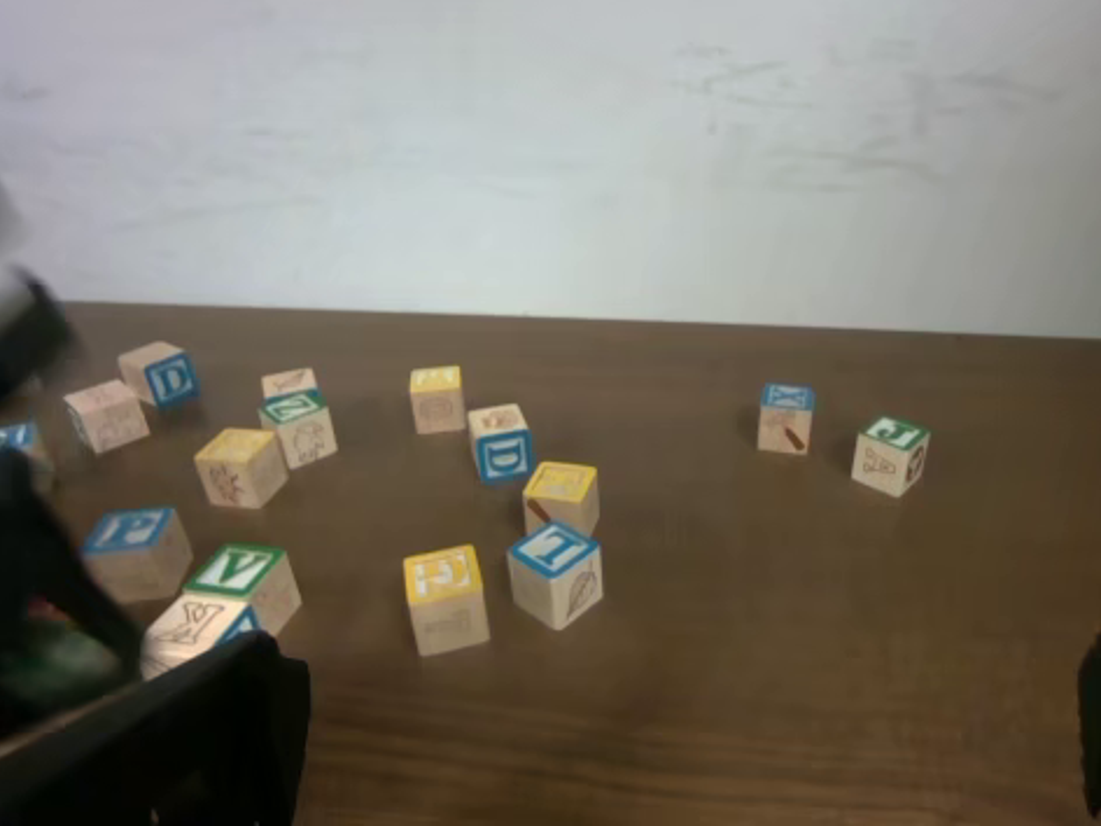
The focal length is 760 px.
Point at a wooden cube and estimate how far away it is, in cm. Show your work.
Position in the image: (442, 572)
Endpoints: (436, 551), (456, 649)
Apparent size = sqrt((456 - 436)^2 + (649 - 551)^2) = 100 px
Real size ≈ 4.3 cm
Distance from the camera = focal length * real size / apparent size = 760 * 4.3 / 100 = 32.7 cm
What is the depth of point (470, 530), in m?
0.396
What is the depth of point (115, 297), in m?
0.671
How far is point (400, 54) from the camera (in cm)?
55.5
